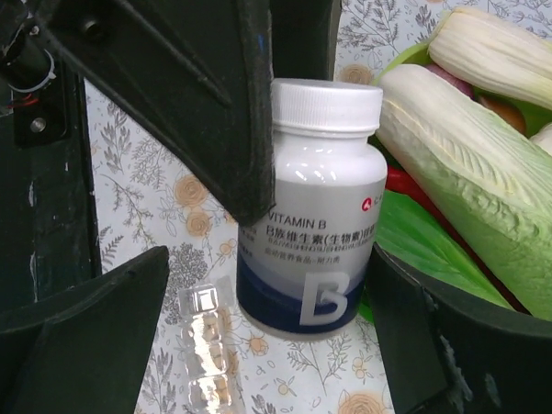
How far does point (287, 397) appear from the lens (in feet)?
1.135

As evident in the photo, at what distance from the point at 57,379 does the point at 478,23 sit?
0.370m

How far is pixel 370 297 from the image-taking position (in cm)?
14.3

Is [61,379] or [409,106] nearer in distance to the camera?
[61,379]

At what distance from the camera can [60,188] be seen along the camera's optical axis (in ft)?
1.401

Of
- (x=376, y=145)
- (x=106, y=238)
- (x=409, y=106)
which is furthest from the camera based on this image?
(x=106, y=238)

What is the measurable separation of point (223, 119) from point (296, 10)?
7.1cm

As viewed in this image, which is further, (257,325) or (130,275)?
(257,325)

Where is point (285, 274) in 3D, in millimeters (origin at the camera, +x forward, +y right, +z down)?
(117, 3, 22)

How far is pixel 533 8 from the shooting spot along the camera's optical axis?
0.445 m

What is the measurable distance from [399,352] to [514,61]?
29.7 cm

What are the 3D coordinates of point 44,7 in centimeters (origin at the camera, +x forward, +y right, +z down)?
(9.4, -6.2, -5.3)

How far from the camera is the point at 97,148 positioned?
1.424 ft

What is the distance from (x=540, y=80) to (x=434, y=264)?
0.615 ft

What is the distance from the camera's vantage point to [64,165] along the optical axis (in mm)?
436

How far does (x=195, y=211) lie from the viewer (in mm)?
404

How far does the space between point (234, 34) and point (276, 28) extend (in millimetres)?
63

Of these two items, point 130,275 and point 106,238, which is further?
point 106,238

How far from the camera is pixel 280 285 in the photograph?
11.9 centimetres

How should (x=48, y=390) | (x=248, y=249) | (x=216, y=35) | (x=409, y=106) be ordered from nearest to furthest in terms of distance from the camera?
(x=48, y=390) → (x=216, y=35) → (x=248, y=249) → (x=409, y=106)

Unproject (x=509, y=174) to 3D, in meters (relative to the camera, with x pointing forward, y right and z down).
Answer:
(0.237, 0.153, -0.021)

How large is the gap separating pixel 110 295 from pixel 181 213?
1.036 feet

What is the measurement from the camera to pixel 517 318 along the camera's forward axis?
7.8 cm
